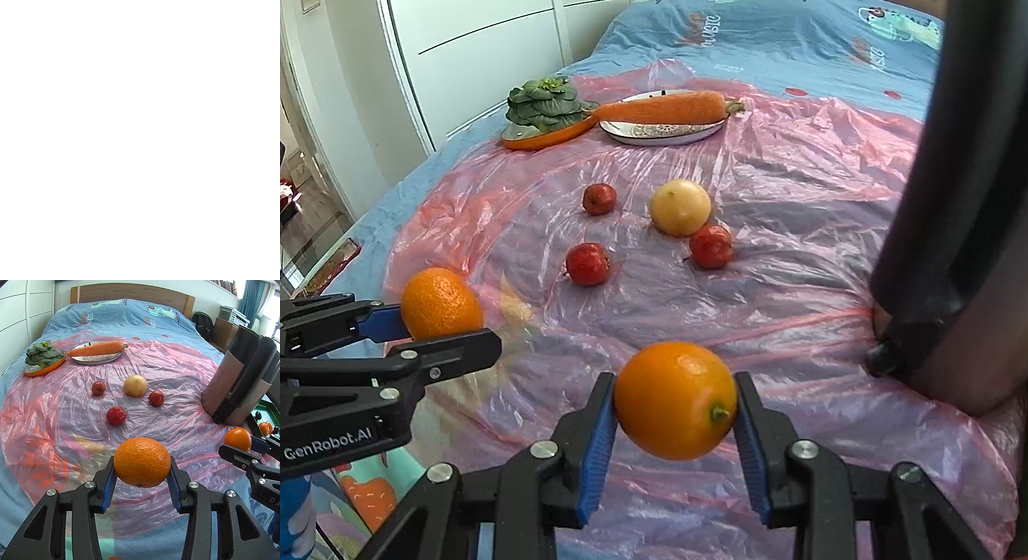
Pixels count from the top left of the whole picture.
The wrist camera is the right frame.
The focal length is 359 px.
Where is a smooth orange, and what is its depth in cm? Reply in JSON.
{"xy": [676, 399], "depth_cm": 9.5}
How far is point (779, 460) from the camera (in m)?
0.076
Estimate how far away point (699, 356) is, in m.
0.103
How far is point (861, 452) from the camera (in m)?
0.163
